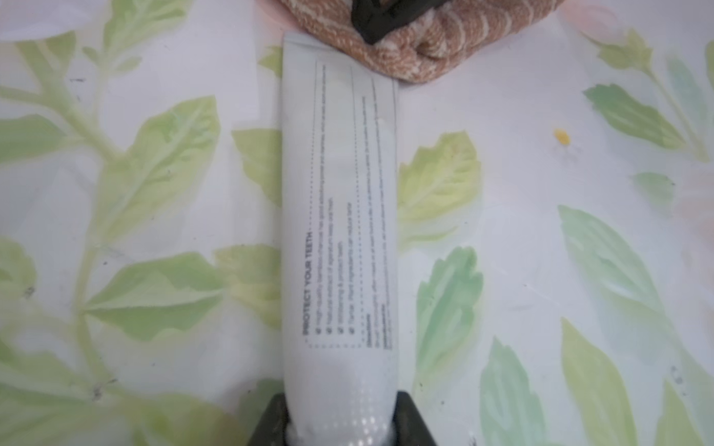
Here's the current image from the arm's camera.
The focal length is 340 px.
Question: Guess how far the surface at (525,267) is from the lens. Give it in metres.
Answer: 0.129 metres

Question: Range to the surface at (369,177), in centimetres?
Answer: 11.9 centimetres

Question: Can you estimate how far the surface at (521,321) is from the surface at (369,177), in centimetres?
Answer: 7.0 centimetres

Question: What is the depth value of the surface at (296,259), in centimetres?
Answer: 10.3 centimetres

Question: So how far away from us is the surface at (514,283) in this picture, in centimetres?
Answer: 12.6 centimetres

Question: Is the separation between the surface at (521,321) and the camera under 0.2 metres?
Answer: yes

